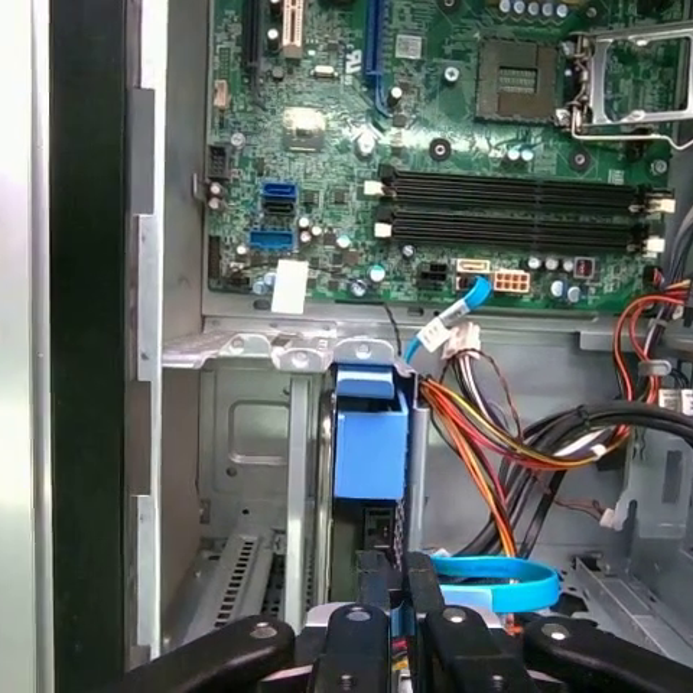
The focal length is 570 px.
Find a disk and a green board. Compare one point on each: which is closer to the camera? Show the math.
Disk: at (371, 441), depth ≈ 17.0 cm
Green board: at (397, 127), depth ≈ 29.8 cm
Depths: 17.0 < 29.8
Answer: disk
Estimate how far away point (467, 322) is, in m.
0.314
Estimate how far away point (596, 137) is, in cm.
29.7
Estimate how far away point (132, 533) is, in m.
0.158
